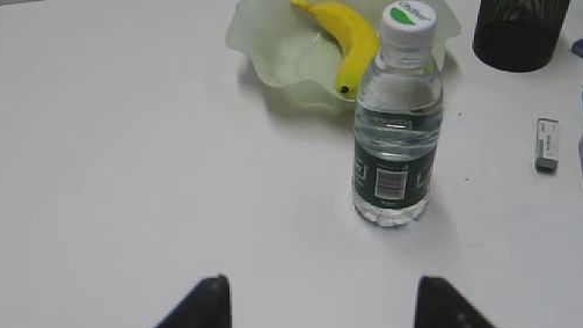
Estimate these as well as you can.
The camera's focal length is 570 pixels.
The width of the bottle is 2.2 in.
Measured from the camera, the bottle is 13.9 in away.
